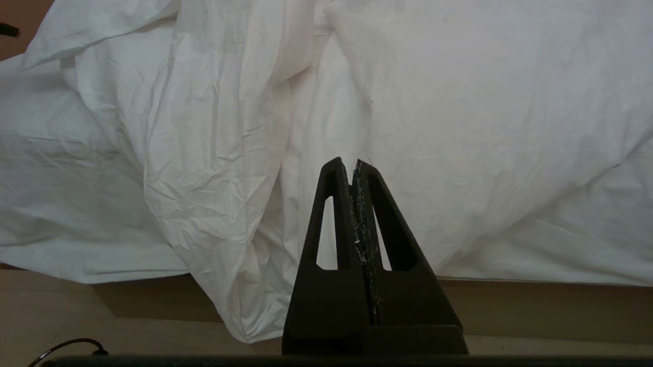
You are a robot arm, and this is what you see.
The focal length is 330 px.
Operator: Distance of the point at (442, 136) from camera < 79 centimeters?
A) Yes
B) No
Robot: A)
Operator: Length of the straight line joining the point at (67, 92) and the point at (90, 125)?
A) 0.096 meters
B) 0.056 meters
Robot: A)
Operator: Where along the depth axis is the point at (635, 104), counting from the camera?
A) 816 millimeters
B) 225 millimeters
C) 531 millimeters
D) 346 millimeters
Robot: D)
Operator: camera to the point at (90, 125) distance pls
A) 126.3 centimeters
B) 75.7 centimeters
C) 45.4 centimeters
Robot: C)
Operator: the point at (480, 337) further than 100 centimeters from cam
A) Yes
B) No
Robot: B)
